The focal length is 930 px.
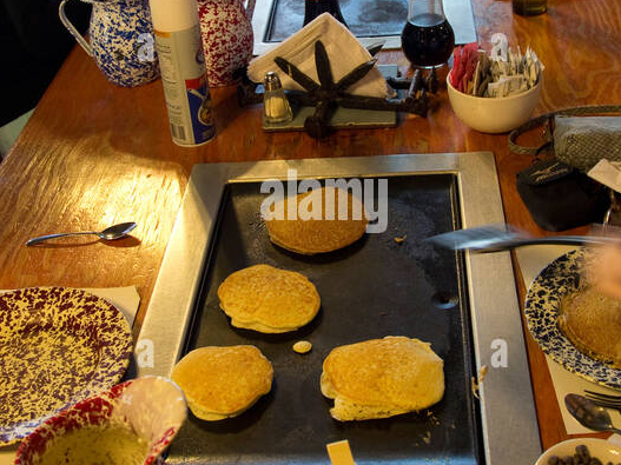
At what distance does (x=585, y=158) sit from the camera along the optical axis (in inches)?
59.6

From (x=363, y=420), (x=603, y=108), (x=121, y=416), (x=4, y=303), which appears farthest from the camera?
(x=603, y=108)

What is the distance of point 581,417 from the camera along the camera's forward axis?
44.8 inches

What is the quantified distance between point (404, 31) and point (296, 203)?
52 cm

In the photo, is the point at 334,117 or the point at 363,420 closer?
the point at 363,420

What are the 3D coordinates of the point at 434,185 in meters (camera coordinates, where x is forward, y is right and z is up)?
(1.64, 0.22, 0.08)

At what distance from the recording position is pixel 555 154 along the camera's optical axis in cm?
157

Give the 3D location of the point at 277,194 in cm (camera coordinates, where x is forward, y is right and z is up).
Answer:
(165, -6, 7)

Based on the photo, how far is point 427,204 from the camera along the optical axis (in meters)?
1.59

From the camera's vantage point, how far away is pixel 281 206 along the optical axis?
1.58 metres

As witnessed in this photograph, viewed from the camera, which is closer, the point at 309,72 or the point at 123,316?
the point at 123,316

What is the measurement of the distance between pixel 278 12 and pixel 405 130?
654mm

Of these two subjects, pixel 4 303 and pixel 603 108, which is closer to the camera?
pixel 4 303

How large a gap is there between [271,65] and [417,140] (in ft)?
1.16

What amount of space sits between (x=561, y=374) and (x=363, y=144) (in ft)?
2.32

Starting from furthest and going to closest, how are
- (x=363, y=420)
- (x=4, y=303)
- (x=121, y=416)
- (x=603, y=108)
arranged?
(x=603, y=108)
(x=4, y=303)
(x=363, y=420)
(x=121, y=416)

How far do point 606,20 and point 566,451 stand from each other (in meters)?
1.38

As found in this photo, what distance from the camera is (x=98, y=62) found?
2043mm

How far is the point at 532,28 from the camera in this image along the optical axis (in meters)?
2.15

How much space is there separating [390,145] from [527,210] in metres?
0.33

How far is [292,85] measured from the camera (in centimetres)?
189

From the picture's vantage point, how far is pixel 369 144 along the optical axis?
1.77 metres

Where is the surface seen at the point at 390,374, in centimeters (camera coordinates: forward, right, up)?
(119, 10, -18)
